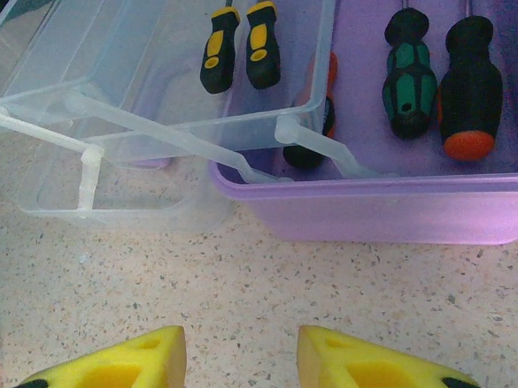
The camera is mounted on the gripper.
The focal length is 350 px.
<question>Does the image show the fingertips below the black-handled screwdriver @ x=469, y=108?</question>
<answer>Yes.</answer>
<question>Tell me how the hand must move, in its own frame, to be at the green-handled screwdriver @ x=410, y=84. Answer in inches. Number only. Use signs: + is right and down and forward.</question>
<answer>[3.9, -2.1, 5.7]</answer>
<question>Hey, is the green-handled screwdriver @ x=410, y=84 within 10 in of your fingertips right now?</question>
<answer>Yes.</answer>
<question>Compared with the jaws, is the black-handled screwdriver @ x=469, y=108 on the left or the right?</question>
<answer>right</answer>
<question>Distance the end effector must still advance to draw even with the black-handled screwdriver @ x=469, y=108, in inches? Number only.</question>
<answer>4.6</answer>
